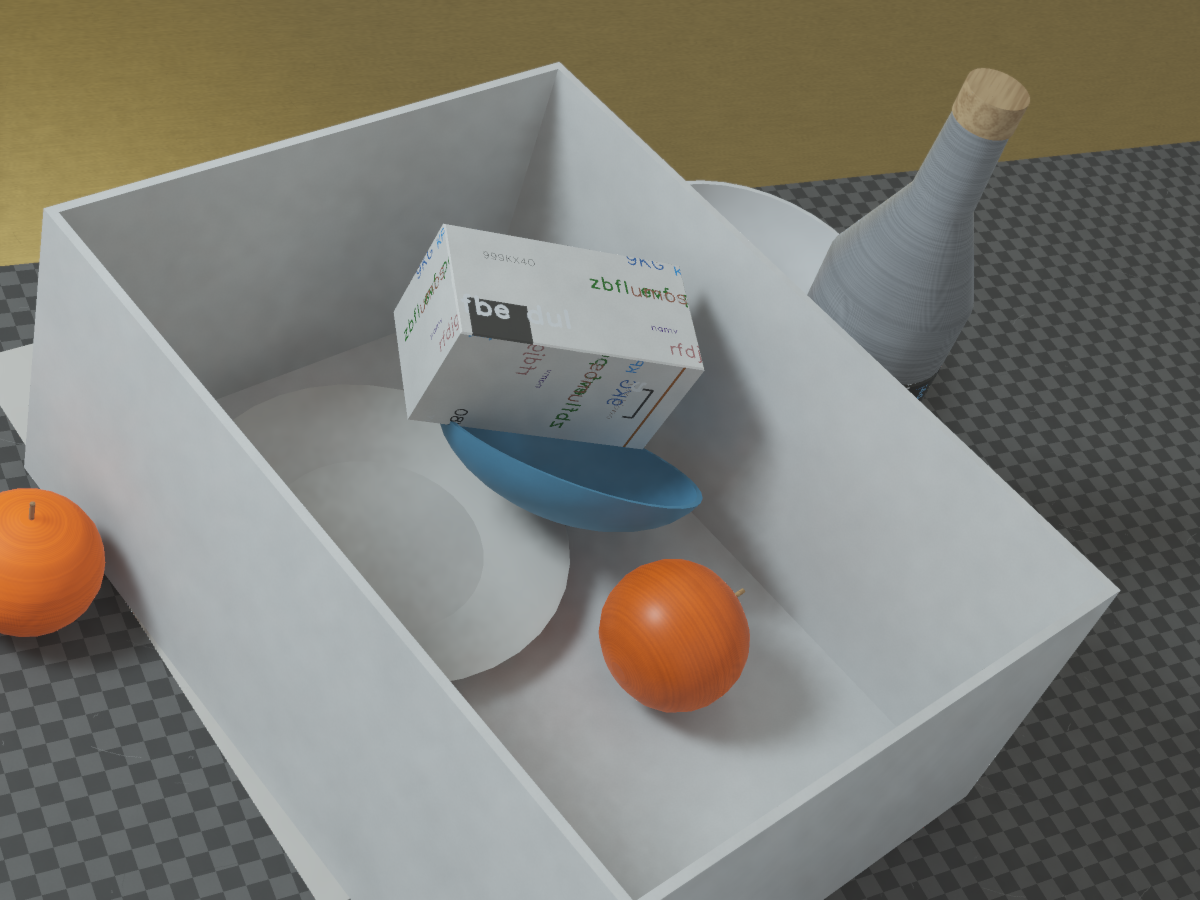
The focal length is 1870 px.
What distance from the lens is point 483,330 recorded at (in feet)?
2.80

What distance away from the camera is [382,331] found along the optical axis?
1048mm

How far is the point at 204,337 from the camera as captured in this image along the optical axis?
94.2 cm

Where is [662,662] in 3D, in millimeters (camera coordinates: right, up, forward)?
(29, -100, 877)

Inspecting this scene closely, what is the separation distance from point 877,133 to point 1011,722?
6.940ft

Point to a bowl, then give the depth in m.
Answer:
(579, 468), 0.999 m

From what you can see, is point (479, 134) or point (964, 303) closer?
point (964, 303)

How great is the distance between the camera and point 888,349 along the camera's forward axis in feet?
2.94

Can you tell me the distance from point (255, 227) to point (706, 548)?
29.5 centimetres

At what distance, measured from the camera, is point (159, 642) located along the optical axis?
0.88 metres

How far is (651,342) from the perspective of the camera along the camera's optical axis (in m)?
0.90

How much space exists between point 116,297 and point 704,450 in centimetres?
34.2

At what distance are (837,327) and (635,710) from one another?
212 mm

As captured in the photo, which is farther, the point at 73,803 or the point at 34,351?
the point at 34,351

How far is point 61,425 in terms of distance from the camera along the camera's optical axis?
0.87m

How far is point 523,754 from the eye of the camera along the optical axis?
34.91 inches

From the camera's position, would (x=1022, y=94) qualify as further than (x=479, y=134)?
No

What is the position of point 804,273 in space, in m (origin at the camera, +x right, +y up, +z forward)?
(0.126, 0.109, 1.153)
